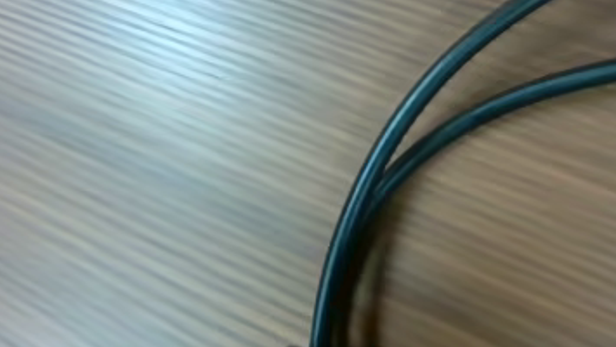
**Of the point at <92, 26> and the point at <554, 84>, which sits deeper in the scene?**
The point at <92, 26> is deeper.

**I'd like the distance from the camera to the point at <398, 37>.**
Roughly 3.8 in from the viewpoint.

**need distance the point at <172, 106> to the point at <92, 26>**
roughly 1.0 in

**How far off is the point at <172, 106> from whoever took this picture?**
I'd estimate 4.4 in.

**Looking at this photo, is the point at <63, 11> or the point at <373, 49> farther from where the picture was taken?**
The point at <63, 11> is further.

**depth of the point at <521, 68>**
I'd estimate 3.6 in.

**What is the direct line distance between the point at <521, 68> and the point at <398, 37>?**
That's roughly 0.8 in.

